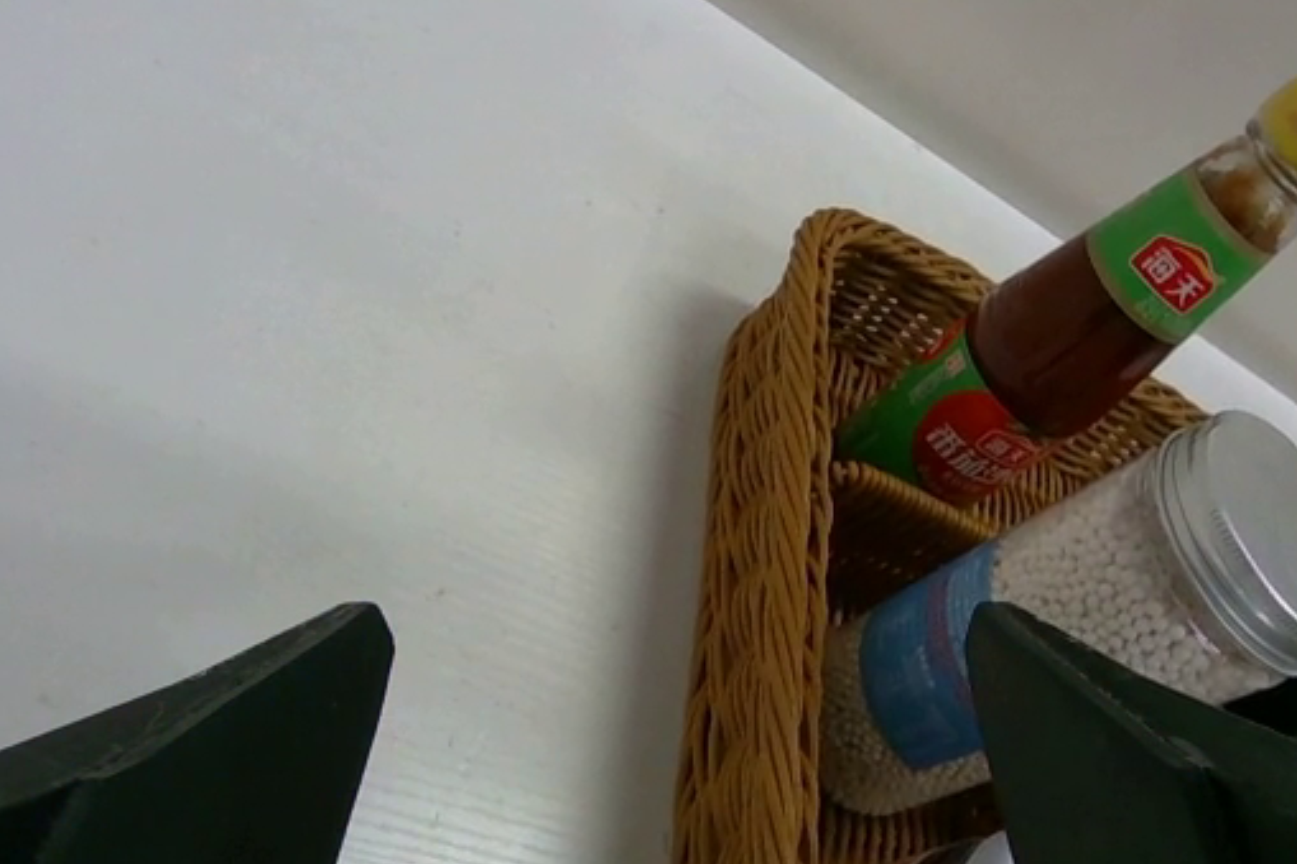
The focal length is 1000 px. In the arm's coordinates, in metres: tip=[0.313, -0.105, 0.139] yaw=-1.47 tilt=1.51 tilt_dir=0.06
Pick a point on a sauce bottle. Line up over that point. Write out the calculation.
Sauce bottle: pixel (1084, 324)
Where the gripper would land: (402, 840)
Error right in the image: about 0.128 m
Error up in the image: about 0.133 m
Image right, in the arm's axes = (cos(yaw), sin(yaw)) = (cos(-1.47), sin(-1.47)) = (0.101, -0.995)
Image up, in the arm's axes = (-sin(yaw), cos(yaw)) = (0.995, 0.101)
Move = error right * image right + error up * image up = 0.128 * (0.101, -0.995) + 0.133 * (0.995, 0.101) = (0.145, -0.114) m
Target = tip + move = (0.313, -0.105) + (0.145, -0.114) = (0.458, -0.219) m
Distance to move = sqrt(0.145^2 + (-0.114)^2) = 0.184 m
Lined up before the move (within 0.02 m)? 0.184 >= 0.02, so no
